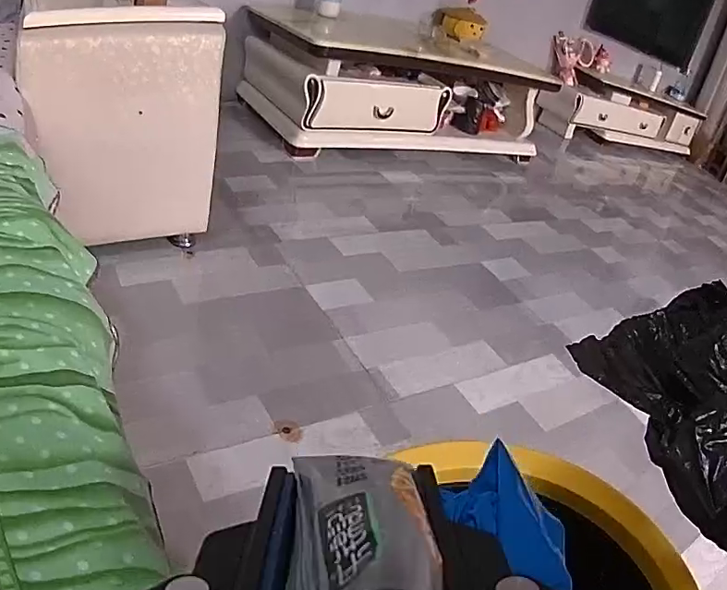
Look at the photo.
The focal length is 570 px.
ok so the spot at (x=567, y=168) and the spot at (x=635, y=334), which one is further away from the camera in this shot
I'd go with the spot at (x=567, y=168).
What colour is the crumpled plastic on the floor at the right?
The crumpled plastic is black.
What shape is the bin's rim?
Round
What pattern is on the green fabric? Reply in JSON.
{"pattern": "polka dots"}
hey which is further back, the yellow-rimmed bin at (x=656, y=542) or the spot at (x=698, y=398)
That's the yellow-rimmed bin at (x=656, y=542).
